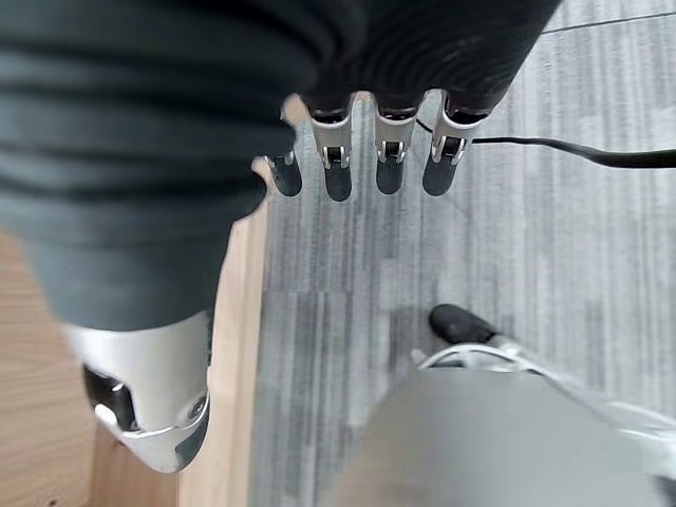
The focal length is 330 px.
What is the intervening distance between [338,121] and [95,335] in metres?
0.109

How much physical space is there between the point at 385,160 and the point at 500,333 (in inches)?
19.74

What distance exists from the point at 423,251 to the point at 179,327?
58.0 centimetres

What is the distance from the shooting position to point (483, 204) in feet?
1.938

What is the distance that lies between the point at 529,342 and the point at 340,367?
32.2cm

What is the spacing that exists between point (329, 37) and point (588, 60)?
75.8 centimetres

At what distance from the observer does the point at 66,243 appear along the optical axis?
5.5 cm

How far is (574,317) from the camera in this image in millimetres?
531

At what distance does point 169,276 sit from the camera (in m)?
0.066

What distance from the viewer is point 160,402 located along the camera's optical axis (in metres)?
0.081

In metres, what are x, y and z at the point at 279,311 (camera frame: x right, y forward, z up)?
(-0.089, 0.687, -0.086)

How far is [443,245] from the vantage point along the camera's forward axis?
0.601 meters

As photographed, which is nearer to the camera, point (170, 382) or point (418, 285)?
point (170, 382)

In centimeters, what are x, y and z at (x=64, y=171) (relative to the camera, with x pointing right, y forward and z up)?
(-3.6, 4.7, 1.4)

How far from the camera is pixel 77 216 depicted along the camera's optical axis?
5.2cm

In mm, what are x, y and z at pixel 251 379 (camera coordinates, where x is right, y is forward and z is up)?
(-145, 684, -227)

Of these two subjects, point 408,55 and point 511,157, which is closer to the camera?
point 408,55

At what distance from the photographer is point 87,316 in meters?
0.065

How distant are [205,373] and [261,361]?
624 mm

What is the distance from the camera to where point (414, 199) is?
626 millimetres

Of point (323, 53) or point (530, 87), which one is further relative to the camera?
point (530, 87)
